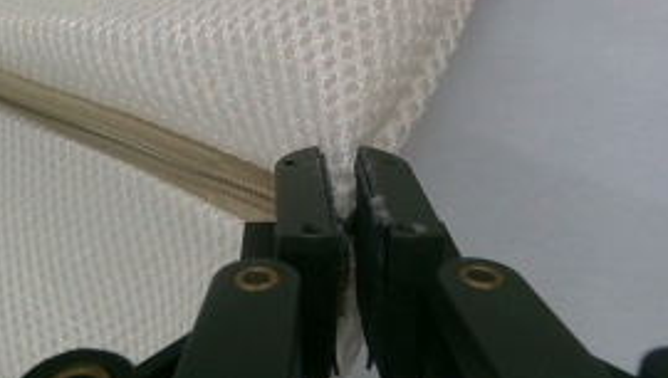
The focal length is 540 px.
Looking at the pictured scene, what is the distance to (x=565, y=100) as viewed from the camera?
0.177 m

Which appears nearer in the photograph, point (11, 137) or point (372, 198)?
point (372, 198)

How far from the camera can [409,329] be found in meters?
0.080

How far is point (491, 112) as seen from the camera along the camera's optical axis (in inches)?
7.08

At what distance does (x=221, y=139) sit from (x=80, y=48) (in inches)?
2.26

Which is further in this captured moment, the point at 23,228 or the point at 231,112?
the point at 23,228

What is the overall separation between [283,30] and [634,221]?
0.380ft

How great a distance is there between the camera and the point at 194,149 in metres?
0.143

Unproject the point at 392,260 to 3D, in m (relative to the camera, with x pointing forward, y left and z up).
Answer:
(0.078, -0.008, -0.010)

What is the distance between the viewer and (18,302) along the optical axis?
0.158 meters

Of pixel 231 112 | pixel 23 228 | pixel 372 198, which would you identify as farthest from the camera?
pixel 23 228

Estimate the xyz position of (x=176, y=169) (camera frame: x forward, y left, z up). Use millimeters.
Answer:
(147, 44, 6)

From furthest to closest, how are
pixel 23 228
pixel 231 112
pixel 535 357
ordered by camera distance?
pixel 23 228 → pixel 231 112 → pixel 535 357

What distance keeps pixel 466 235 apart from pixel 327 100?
7.3cm

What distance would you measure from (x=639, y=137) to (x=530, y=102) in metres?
0.033

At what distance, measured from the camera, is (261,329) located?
0.205 ft

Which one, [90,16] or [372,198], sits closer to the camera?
[372,198]

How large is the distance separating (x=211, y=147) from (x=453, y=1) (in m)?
0.080

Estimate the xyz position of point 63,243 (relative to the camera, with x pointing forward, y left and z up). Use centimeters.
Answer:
(15.9, 8.2, -1.6)

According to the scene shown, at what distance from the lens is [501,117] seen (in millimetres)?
179

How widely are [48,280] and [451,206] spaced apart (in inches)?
4.92

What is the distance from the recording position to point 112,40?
0.477ft

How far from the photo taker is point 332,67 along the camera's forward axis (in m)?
0.119
